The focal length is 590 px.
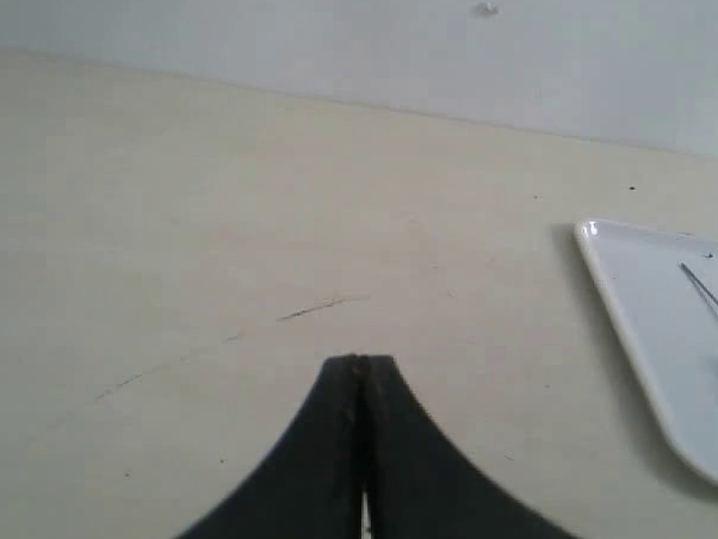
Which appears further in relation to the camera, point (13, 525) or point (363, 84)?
point (363, 84)

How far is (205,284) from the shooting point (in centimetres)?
38.7

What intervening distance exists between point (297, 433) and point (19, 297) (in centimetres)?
32.8

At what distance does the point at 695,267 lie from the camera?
50.2 centimetres

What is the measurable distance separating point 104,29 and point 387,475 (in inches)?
25.76

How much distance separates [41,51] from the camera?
0.62 m

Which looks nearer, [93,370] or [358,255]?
[93,370]

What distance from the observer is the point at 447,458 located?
80mm

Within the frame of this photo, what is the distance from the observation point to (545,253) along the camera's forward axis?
48.4cm

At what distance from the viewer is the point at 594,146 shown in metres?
0.67

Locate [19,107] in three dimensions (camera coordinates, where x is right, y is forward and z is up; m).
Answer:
(-0.308, 0.528, 0.147)

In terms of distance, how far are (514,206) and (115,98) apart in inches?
15.76

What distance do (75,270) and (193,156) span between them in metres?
0.17

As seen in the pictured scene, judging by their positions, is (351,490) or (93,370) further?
(93,370)

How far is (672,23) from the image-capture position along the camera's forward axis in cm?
60.4

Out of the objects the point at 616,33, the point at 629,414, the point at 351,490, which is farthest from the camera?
the point at 616,33

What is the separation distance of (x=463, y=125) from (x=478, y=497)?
63.1 cm

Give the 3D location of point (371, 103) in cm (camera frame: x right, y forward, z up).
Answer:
(1.4, 66.2, 19.0)

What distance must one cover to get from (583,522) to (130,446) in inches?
8.84

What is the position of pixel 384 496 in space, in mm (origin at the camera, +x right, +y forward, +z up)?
(3, 72, -27)

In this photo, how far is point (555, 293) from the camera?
1.451 feet

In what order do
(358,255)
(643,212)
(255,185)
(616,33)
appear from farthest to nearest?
(616,33) > (643,212) > (255,185) > (358,255)

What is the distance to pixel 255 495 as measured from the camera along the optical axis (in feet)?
0.24
